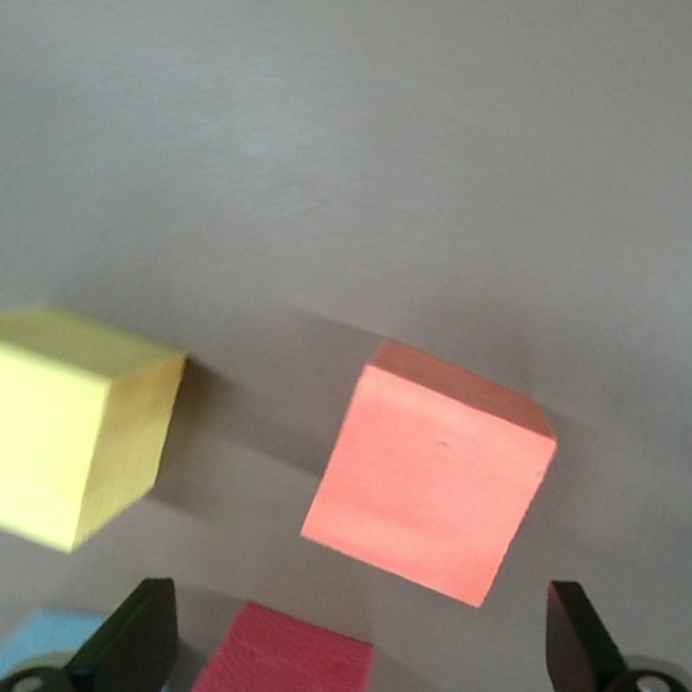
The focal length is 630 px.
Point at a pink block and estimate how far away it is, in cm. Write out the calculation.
Location: (440, 456)
Endpoints: (340, 434), (525, 511)
Apparent size = √((525 - 340)² + (511 - 434)²) = 200 px
Actual size ≈ 6.0 cm
Distance = focal length × actual size / apparent size = 630 × 6.0 / 200 = 18.9 cm
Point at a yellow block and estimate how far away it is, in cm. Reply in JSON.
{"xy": [43, 404], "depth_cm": 19.9}
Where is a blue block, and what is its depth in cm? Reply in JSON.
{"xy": [46, 632], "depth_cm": 27.2}
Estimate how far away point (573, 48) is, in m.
0.218
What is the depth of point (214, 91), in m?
0.231
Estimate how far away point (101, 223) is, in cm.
24.4
